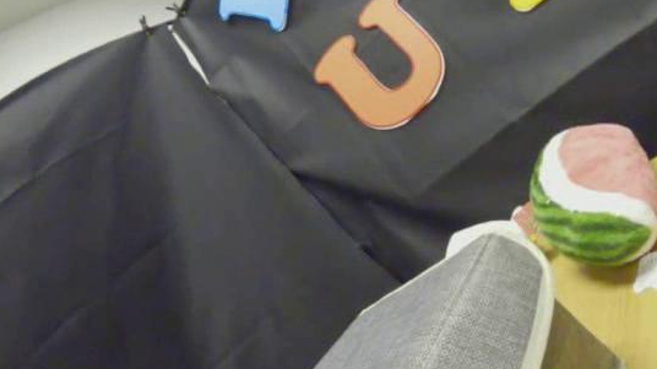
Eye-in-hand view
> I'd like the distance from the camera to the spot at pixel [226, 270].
It's 94 cm away.
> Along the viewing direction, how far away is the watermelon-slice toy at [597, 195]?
Its depth is about 32 cm.
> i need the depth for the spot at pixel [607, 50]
The depth is 55 cm.
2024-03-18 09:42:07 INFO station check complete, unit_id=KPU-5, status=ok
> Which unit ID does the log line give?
KPU-5.
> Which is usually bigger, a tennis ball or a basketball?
A basketball is usually bigger than a tennis ball.
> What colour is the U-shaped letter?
Orange.
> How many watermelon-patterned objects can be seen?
There is one watermelon-patterned object.
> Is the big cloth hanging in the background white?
No, it's black.
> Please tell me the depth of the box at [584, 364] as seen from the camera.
Around 19 cm.
